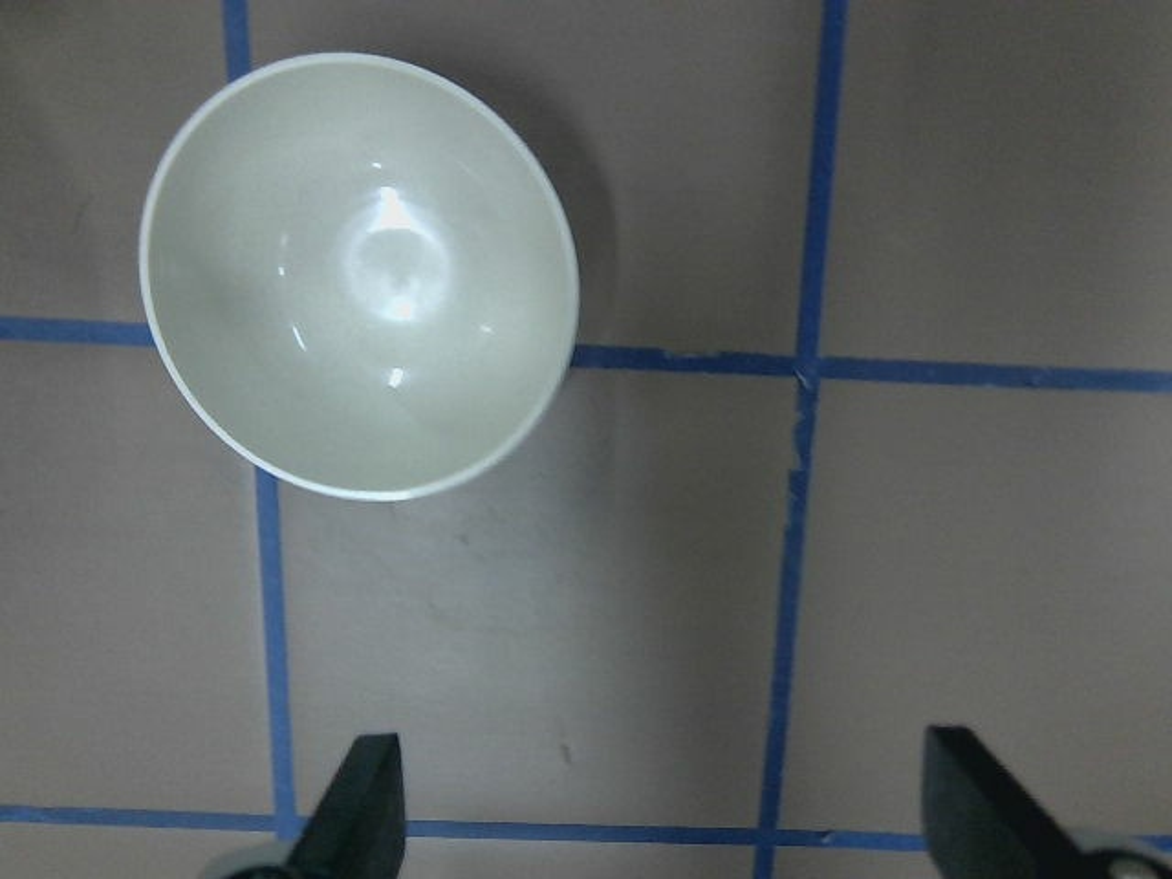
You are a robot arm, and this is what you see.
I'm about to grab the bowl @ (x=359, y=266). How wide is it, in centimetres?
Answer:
16
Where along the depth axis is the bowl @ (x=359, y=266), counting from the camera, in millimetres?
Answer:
362
